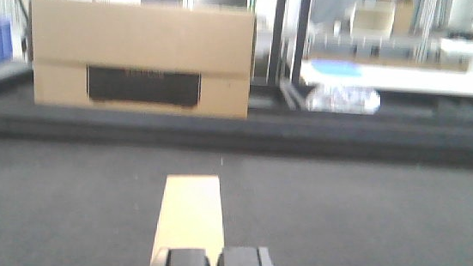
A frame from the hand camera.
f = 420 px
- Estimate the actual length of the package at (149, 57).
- About 0.462 m
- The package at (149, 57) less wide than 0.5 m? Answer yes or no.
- Yes
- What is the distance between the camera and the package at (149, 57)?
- About 0.911 m
